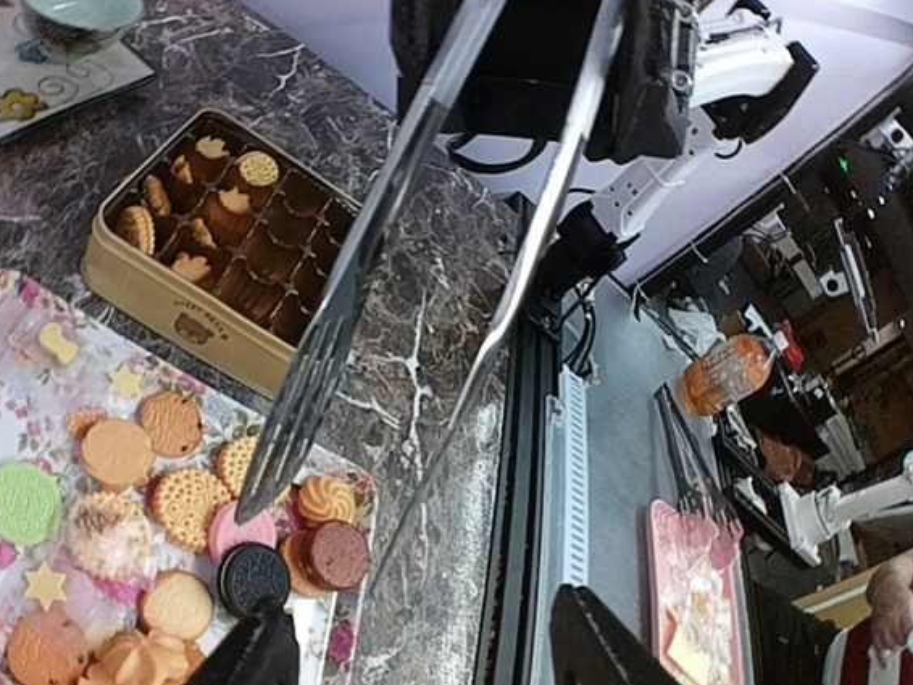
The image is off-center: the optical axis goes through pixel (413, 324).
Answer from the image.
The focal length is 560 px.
Measured from the camera, what are the coordinates of the tan round cookie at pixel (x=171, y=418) along x right, y down, z forward? Please use mm.

(-144, 56, 306)

